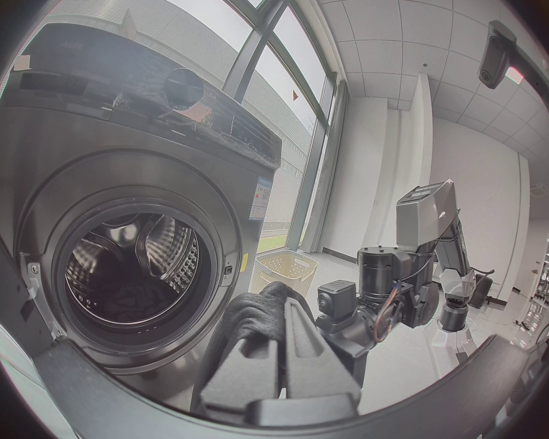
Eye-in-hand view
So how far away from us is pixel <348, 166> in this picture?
2.20 meters
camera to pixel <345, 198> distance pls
2.24 meters
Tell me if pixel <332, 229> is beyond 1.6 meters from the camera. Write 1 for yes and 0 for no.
1
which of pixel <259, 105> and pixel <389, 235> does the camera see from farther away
pixel <389, 235>
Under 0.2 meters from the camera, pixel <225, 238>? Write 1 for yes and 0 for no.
0
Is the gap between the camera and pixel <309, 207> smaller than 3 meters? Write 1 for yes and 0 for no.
1
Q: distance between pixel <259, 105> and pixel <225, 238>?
1.18 meters
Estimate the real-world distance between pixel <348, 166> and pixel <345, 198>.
0.52 meters
